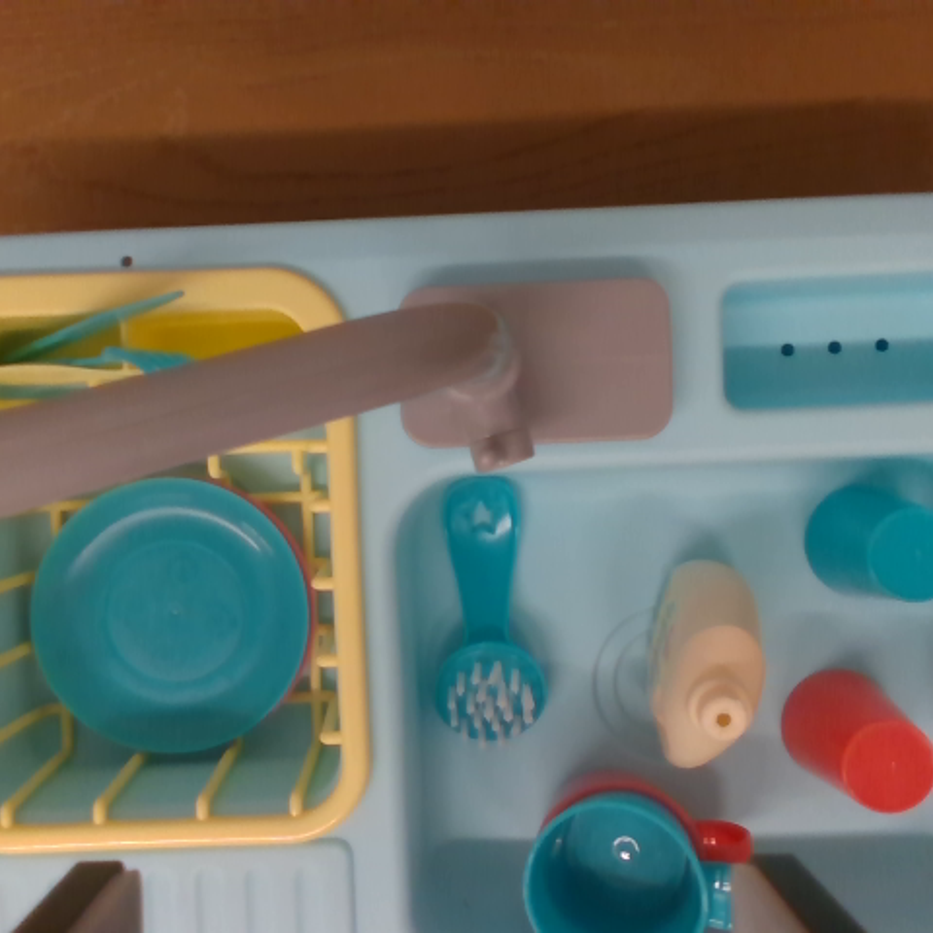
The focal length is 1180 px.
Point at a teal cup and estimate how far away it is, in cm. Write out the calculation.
Position in the image: (885, 543)
Edge pixels: (877, 592), (893, 497)
Apparent span = √((893 - 877)² + (592 - 497)²) = 96 px
Physical span ≈ 3.3 cm
Depth = focal length · physical span / apparent span = 1180 · 3.3 / 96 = 40.6 cm
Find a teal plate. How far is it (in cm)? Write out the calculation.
Position in the image: (170, 613)
Edge pixels: (32, 616), (310, 616)
Apparent span = 310 - 32 = 278 px
Physical span ≈ 9.9 cm
Depth = focal length · physical span / apparent span = 1180 · 9.9 / 278 = 42.0 cm
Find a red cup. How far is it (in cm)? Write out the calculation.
Position in the image: (858, 737)
Edge pixels: (798, 686), (917, 804)
Apparent span = √((917 - 798)² + (804 - 686)²) = 168 px
Physical span ≈ 5.9 cm
Depth = focal length · physical span / apparent span = 1180 · 5.9 / 168 = 41.4 cm
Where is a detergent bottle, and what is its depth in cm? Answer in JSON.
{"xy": [708, 657], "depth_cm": 36.0}
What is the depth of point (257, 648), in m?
0.42
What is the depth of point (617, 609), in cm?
44.0
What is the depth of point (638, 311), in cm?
35.8
